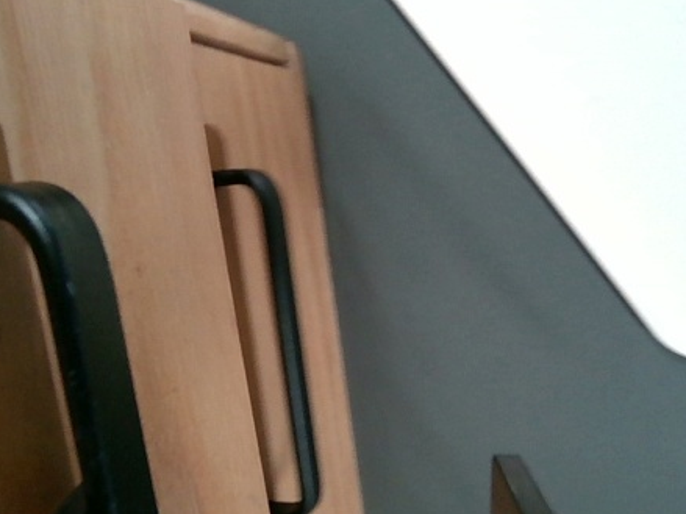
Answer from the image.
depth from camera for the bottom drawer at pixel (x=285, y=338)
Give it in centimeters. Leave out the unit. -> 28
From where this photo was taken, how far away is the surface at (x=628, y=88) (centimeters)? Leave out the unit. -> 32
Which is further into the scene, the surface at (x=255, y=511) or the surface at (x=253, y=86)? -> surface at (x=253, y=86)
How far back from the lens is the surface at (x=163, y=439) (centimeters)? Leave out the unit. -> 20
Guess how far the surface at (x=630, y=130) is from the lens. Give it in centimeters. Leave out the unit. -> 32
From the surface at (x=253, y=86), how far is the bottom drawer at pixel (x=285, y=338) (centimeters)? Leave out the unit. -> 14
